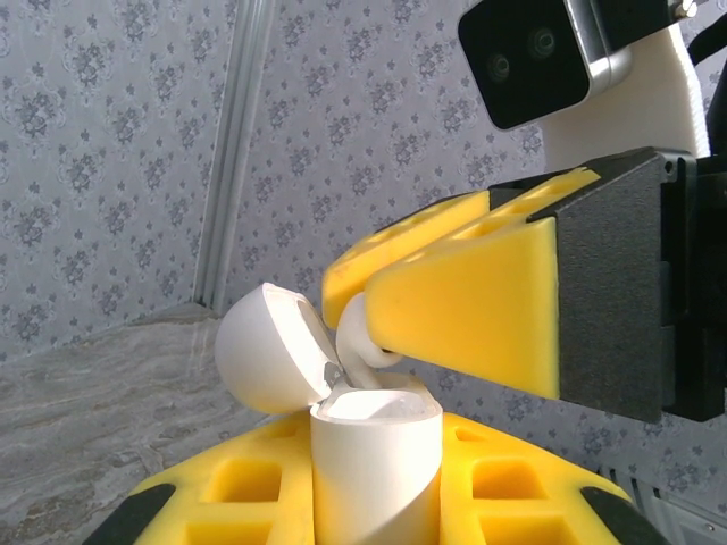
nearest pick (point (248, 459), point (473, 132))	point (248, 459)
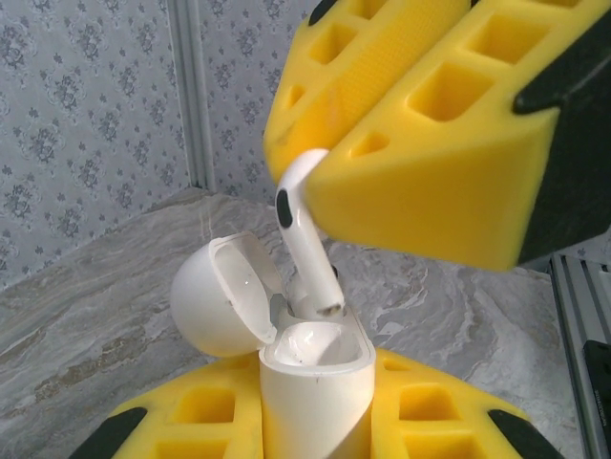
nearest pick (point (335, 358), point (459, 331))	point (335, 358)
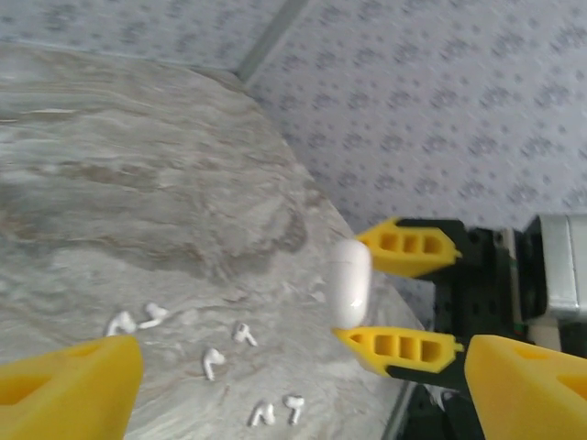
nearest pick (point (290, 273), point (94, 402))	point (94, 402)
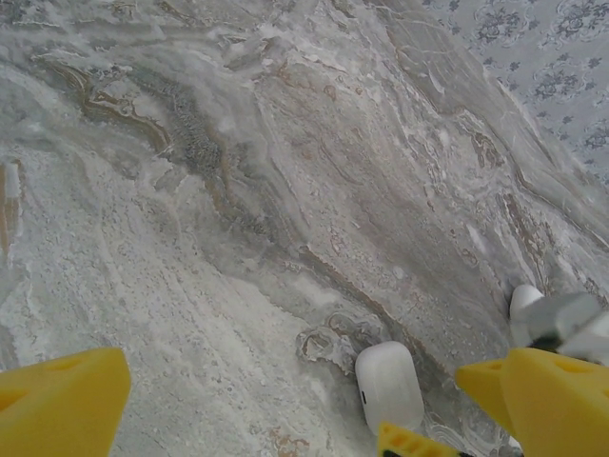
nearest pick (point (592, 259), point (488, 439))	point (488, 439)
